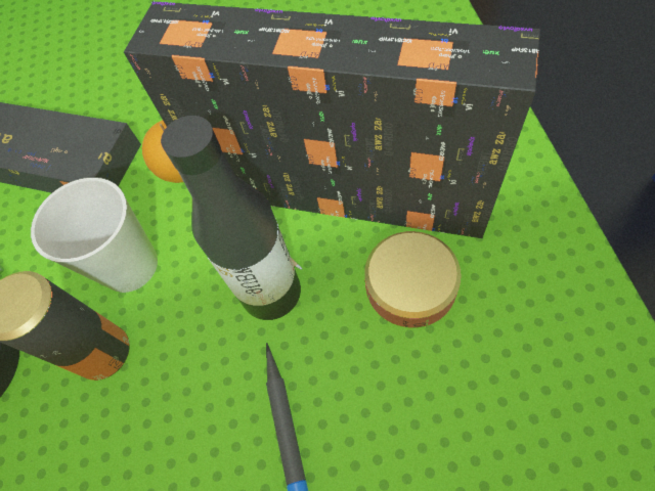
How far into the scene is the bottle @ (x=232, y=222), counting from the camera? 33.1 cm.
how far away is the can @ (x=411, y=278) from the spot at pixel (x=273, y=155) 16.4 cm.
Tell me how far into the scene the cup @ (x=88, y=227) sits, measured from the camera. 48.6 cm.
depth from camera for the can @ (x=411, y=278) 43.8 cm.
